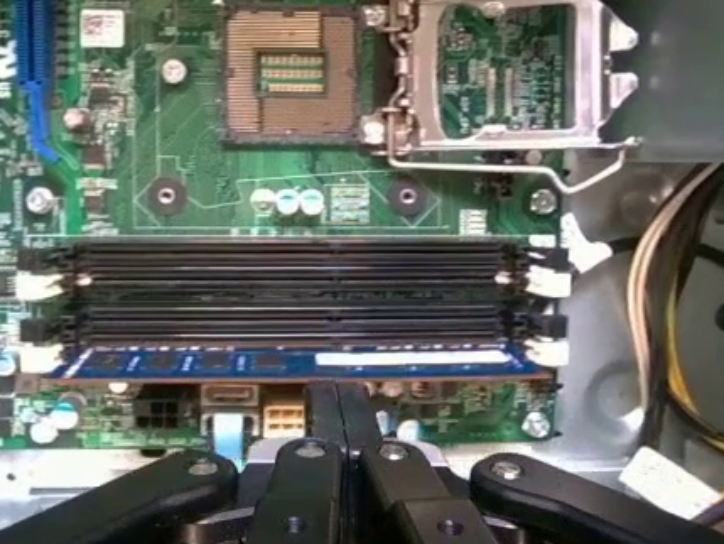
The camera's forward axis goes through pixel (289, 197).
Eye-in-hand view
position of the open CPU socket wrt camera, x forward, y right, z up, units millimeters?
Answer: 205, 0, 38
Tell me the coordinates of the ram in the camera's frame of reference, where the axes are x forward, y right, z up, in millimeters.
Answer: 189, 0, -47
